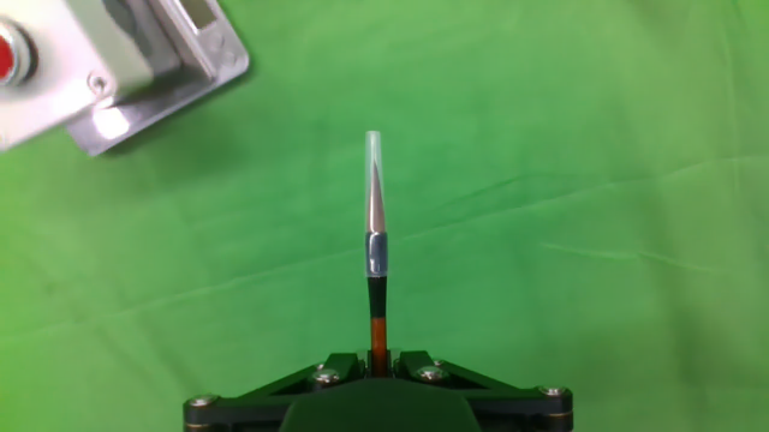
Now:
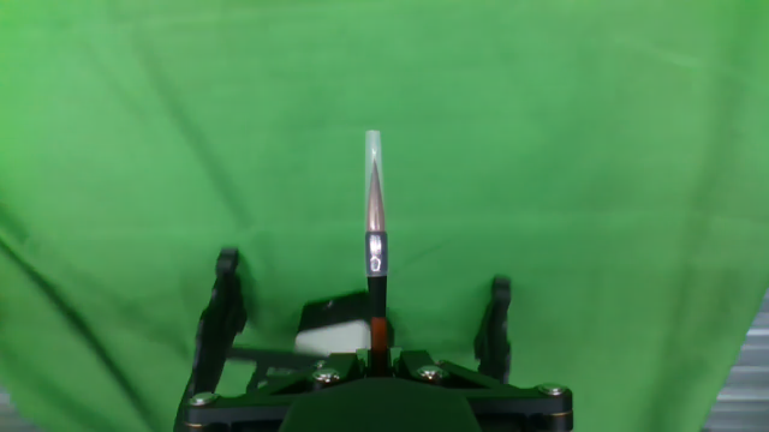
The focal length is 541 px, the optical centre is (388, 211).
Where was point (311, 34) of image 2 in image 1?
[289, 290]
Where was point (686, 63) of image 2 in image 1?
[617, 256]
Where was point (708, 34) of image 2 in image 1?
[625, 230]
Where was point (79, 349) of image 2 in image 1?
out of view
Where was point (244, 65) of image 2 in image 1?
[236, 325]
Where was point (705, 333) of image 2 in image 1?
out of view
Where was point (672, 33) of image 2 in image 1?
[593, 235]
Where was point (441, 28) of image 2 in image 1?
[397, 266]
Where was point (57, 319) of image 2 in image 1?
out of view
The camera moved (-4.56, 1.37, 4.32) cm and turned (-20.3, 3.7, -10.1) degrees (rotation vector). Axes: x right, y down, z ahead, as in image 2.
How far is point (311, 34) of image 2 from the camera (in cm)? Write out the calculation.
Same point in image 1: (289, 290)
Lens distortion: small
With the camera's turn undone = (289, 290) rotated by (20.3, -3.7, 10.1) degrees = (255, 74)
Parallax in x = 255 - 311 = -56 px
Pixels from centre = 255 - 388 = -133 px
Depth = (focal length * move right - pixels from centre * move ahead) / parallax = (541 * (-4.56) - (-133) * 4.32) / (-56) = (-2466.96 - (-574.56)) / (-56) = -1892.4 / (-56) = 33.8 cm
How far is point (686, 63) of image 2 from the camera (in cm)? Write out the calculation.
Same point in image 1: (617, 256)
Lens distortion: small
With the camera's turn undone = (617, 256) rotated by (20.3, -3.7, 10.1) degrees = (587, 100)
Parallax in x = 587 - 686 = -99 px
Pixels from centre = 587 - 388 = 199 px
Depth = (focal length * move right - pixels from centre * move ahead) / parallax = (541 * (-4.56) - 199 * 4.32) / (-99) = (-2466.96 - 859.68) / (-99) = -3326.64 / (-99) = 33.6 cm
